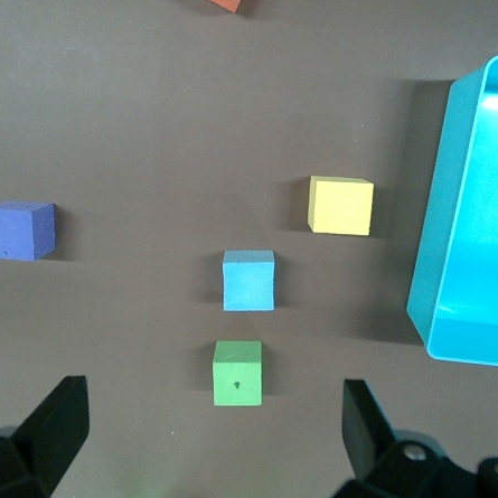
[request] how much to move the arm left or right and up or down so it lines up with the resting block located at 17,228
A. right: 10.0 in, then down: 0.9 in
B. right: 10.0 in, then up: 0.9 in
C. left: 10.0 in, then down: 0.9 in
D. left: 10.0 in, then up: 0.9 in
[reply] D
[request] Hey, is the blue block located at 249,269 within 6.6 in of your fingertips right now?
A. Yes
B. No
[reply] B
